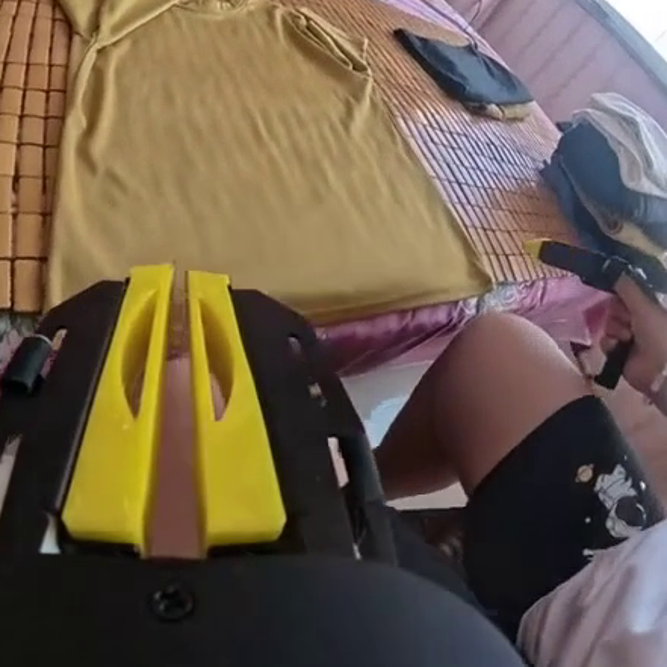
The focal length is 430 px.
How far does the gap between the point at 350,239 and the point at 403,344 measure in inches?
7.36

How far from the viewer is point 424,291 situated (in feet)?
1.704

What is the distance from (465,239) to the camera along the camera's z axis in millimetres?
610

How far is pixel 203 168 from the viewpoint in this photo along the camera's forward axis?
0.401 metres

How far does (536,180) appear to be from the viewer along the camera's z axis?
924 millimetres

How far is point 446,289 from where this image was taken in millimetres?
544

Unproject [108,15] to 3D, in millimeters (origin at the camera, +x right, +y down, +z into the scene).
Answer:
(-276, -432, 412)

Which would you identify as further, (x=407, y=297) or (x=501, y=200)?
(x=501, y=200)

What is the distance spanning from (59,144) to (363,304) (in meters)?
0.353

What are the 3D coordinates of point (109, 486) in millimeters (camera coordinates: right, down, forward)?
(-35, 27, 62)

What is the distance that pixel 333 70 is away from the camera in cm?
65.2

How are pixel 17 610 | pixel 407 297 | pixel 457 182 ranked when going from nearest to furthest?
pixel 17 610, pixel 407 297, pixel 457 182

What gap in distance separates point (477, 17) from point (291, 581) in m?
2.511

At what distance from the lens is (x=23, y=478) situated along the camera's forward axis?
5.7 cm

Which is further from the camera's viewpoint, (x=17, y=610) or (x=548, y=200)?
(x=548, y=200)

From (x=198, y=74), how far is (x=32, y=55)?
219 millimetres

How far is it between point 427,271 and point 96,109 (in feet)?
1.408

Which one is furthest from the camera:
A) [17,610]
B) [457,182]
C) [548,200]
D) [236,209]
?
[548,200]

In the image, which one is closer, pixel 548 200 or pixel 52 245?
pixel 52 245

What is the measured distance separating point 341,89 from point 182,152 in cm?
35.9

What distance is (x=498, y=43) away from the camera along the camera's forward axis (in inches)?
74.24

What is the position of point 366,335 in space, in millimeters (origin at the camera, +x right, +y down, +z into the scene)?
(39, 2, 511)

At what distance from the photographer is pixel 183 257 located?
34.7 centimetres
